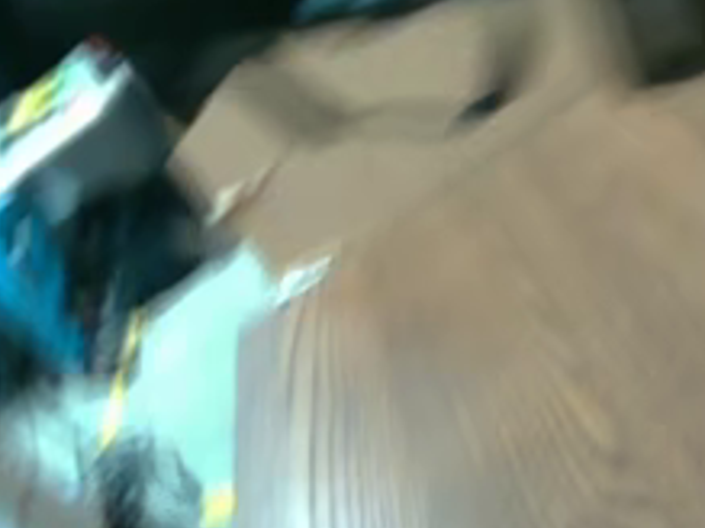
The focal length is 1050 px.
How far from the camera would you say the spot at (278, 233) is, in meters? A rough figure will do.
approx. 1.00 meters
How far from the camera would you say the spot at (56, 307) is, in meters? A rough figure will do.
approx. 3.30 meters
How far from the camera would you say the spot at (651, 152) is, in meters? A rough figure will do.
approx. 0.81 meters
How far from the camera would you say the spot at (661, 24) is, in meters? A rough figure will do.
approx. 0.19 meters
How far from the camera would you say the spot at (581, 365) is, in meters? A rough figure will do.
approx. 0.65 meters
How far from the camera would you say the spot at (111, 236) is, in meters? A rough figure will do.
approx. 3.41 meters
